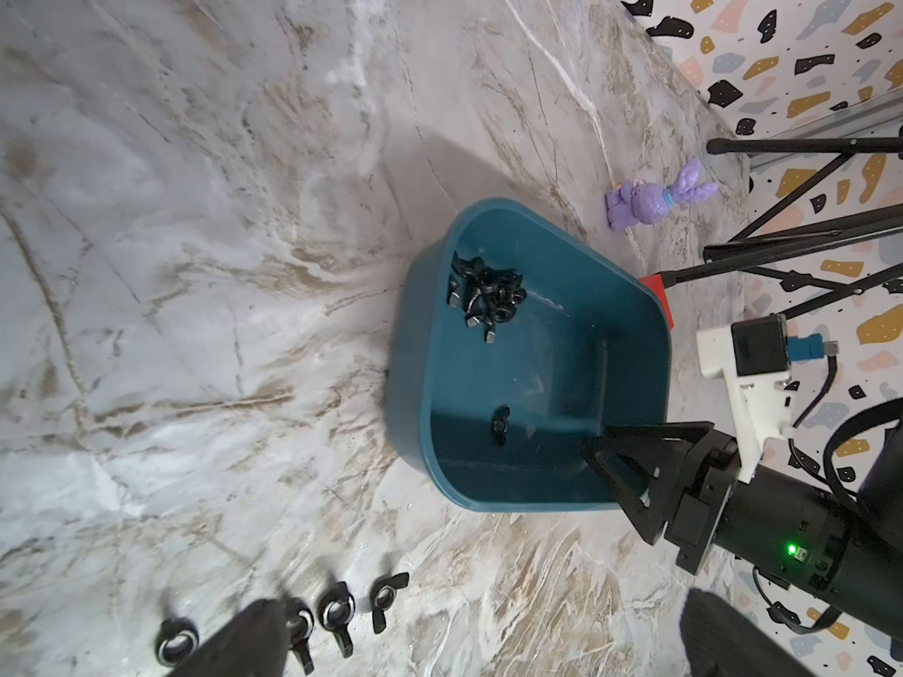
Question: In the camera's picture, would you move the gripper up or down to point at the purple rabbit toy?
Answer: Up, toward the purple rabbit toy.

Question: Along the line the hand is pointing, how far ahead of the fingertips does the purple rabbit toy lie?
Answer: Estimated 0.339 m.

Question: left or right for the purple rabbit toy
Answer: My answer: right.

